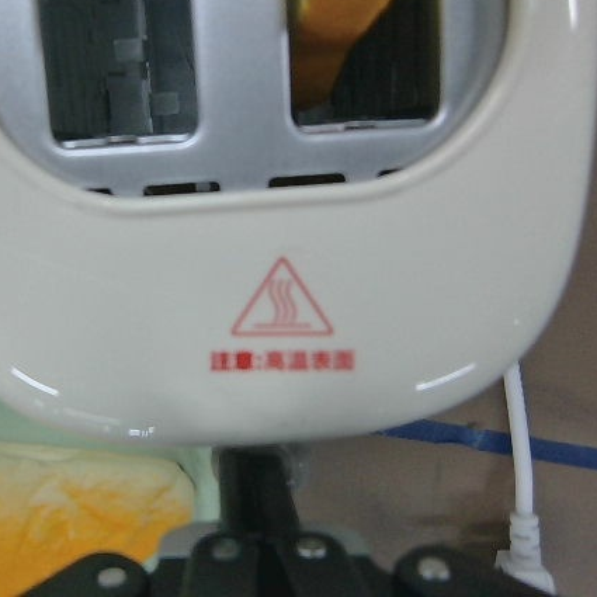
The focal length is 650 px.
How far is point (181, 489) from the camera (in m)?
0.266
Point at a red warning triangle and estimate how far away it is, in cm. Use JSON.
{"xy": [280, 309], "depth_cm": 11.2}
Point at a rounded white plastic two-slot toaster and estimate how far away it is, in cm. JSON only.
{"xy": [172, 252], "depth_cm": 11.1}
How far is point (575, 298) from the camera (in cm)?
27.5
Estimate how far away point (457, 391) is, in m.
0.118
